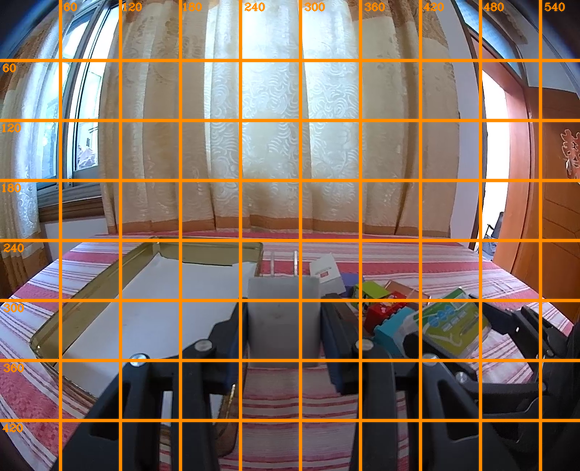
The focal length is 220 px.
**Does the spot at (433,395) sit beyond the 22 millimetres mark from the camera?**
yes

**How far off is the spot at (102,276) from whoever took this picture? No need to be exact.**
about 205 millimetres

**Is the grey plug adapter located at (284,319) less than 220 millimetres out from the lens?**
yes

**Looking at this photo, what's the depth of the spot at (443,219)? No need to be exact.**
about 603 millimetres

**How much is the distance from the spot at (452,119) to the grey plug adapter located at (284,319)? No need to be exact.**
about 767 millimetres

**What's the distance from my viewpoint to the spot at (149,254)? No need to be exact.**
about 321 millimetres

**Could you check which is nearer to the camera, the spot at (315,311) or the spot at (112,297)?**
the spot at (315,311)

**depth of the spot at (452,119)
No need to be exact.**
about 451 millimetres

